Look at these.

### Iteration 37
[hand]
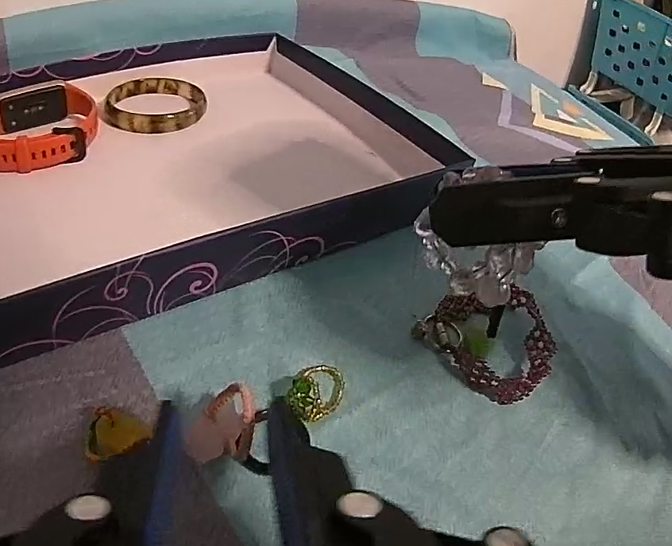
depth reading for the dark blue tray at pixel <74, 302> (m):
0.13
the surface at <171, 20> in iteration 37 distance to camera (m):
0.34
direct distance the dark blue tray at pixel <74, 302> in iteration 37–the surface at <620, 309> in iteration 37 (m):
0.26

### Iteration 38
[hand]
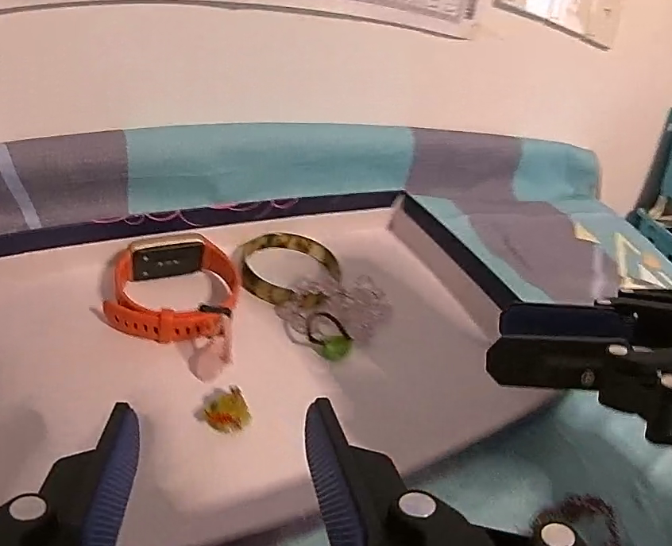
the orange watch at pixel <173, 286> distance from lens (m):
0.26
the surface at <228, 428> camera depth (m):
0.19

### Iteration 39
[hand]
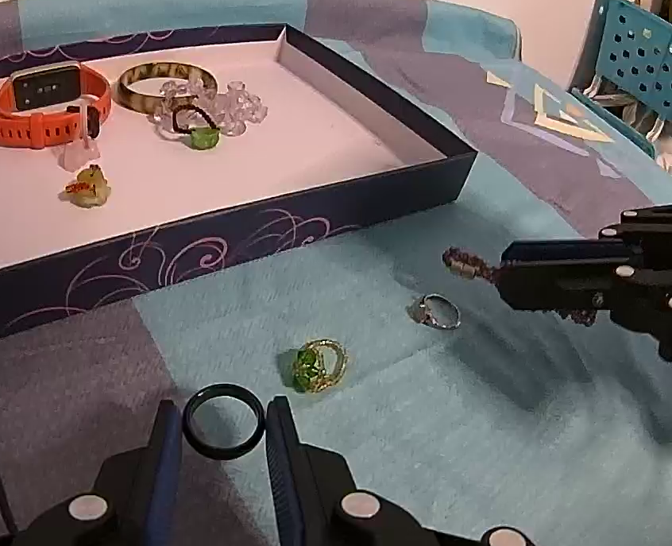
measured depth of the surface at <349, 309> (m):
0.19

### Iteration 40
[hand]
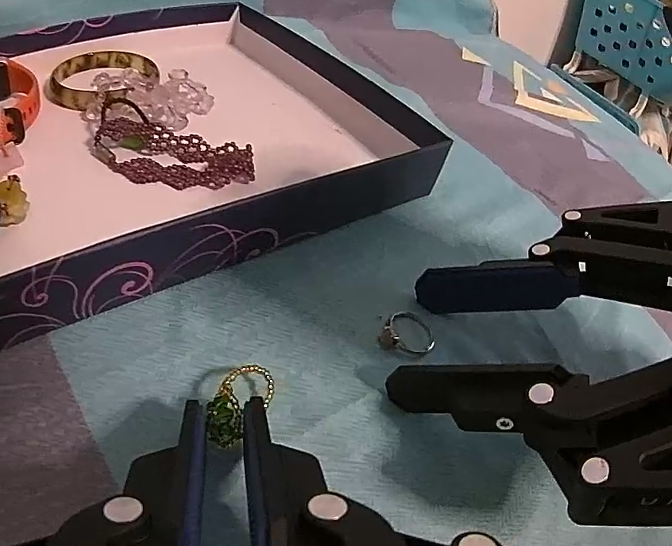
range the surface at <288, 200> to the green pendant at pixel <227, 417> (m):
0.08
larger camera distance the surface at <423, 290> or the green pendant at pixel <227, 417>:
surface at <423, 290>
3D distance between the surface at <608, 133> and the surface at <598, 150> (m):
0.06

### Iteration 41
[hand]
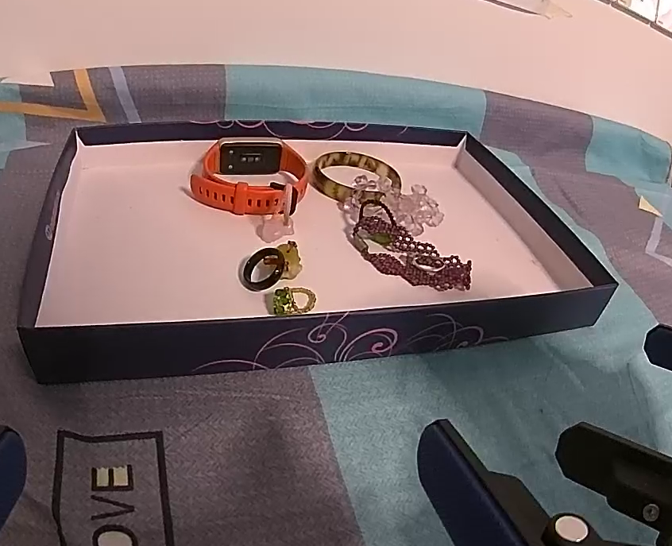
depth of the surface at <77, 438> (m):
0.15
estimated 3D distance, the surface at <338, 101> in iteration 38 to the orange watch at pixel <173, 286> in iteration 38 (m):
0.22
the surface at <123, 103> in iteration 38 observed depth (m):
0.30
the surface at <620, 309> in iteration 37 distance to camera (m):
0.24
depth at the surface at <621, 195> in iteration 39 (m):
0.35
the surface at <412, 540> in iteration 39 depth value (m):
0.07
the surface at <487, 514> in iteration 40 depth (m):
0.13
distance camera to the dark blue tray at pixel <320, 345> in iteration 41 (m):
0.19
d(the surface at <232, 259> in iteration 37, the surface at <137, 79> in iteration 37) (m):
0.18
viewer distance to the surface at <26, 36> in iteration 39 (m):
0.27
